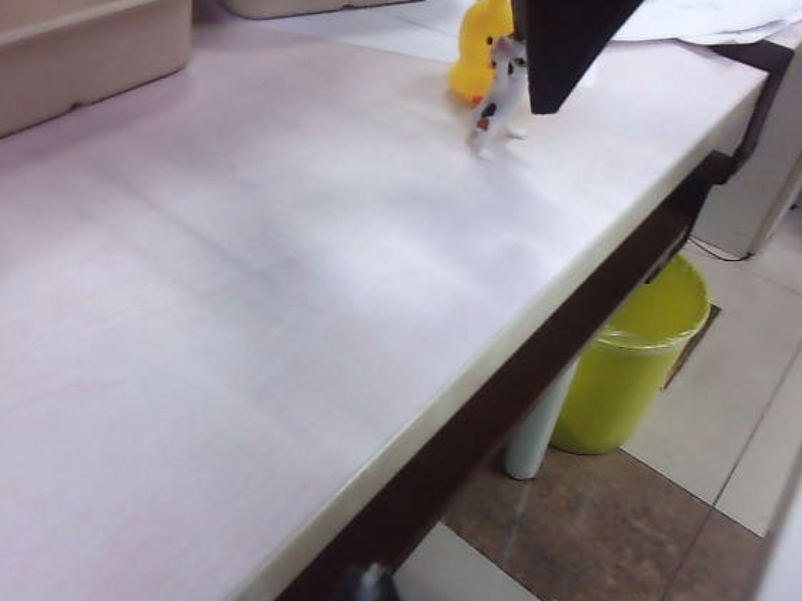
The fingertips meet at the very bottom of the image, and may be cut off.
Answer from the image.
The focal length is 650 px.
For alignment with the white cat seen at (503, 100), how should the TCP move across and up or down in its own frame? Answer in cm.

It's 4.0 centimetres right and 2.5 centimetres up.

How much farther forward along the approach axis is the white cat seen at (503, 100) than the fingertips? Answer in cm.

About 26.5 centimetres, forward only.

